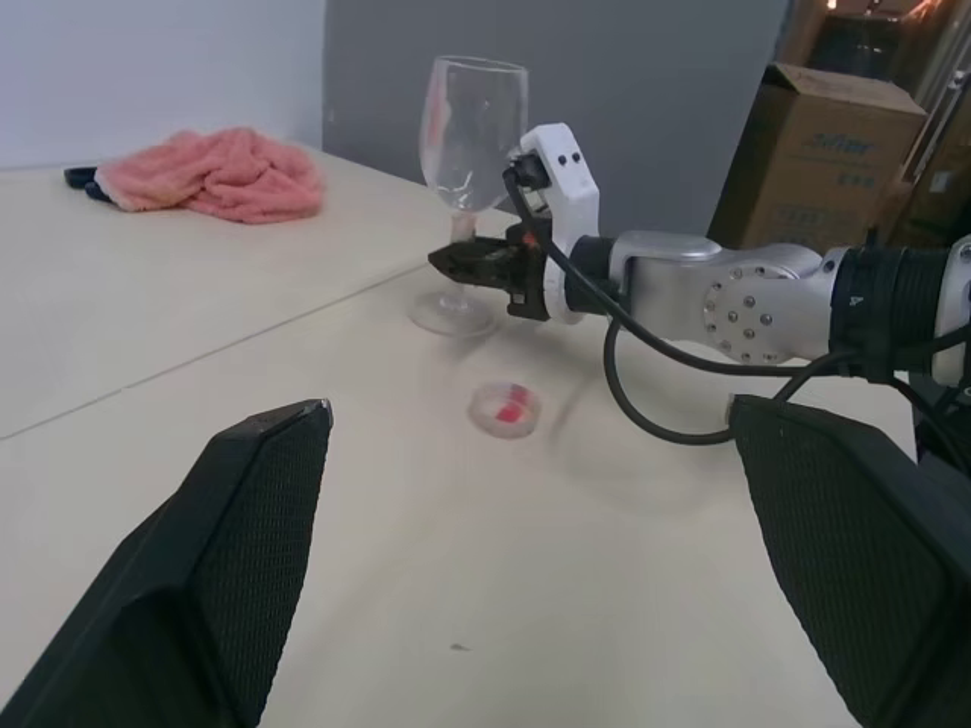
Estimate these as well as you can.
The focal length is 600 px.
Query: how long is the pink cloth at (237, 175) actually, not in the image
Tell me briefly.
Result: 197 millimetres end to end.
Query: What's the distance to the pink cloth at (237, 175) from the camera position? Tell me briefly.
Result: Roughly 555 millimetres from the viewpoint.
